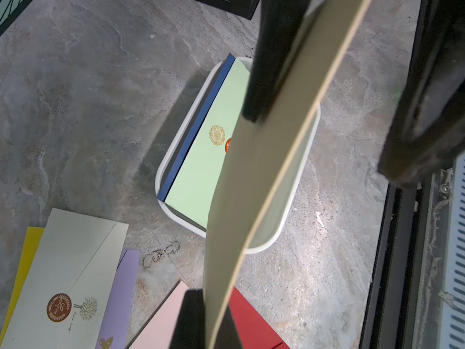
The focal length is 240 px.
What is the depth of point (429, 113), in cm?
8.6
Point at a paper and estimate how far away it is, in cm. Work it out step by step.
Location: (190, 194)
Opposite edges: (185, 215), (229, 71)
Span in the image = sqrt((229 - 185)^2 + (215 - 71)^2) = 151 px
Actual span: about 19.4 cm
Depth = focal length * actual span / span in the image = 240 * 19.4 / 151 = 30.8 cm
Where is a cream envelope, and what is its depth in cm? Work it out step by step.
Location: (48, 343)
Opposite edges: (22, 287), (103, 313)
Span in the image = sqrt((103 - 22)^2 + (313 - 287)^2) = 85 px
Actual span: about 11.1 cm
Depth = focal length * actual span / span in the image = 240 * 11.1 / 85 = 31.3 cm
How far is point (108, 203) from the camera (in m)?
0.353
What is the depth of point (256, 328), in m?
0.305
